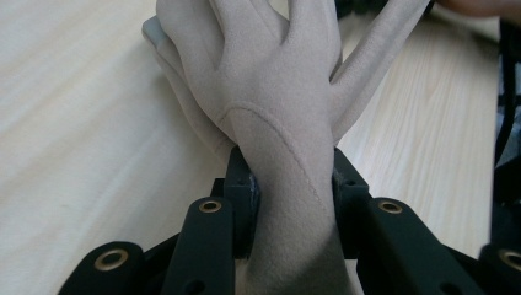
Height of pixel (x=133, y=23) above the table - 0.0 cm
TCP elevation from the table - 5.1 cm
